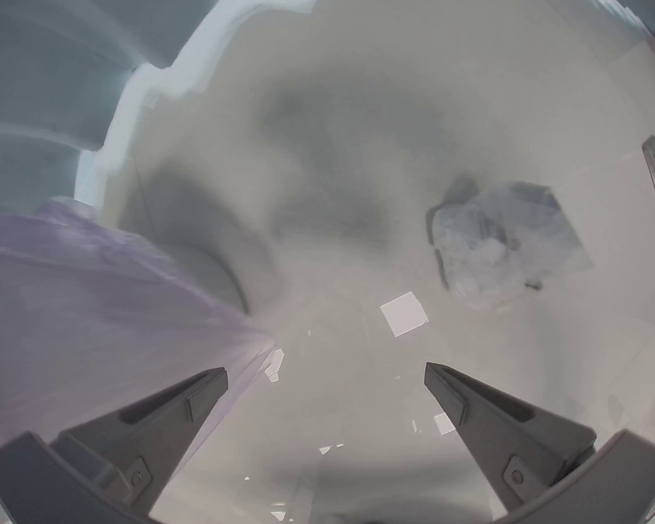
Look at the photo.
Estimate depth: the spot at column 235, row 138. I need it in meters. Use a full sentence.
The camera is separated from the spot at column 235, row 138 by 0.223 m.

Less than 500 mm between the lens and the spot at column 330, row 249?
yep

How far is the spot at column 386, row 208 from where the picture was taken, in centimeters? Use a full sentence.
The spot at column 386, row 208 appears at a camera distance of 20.1 cm.

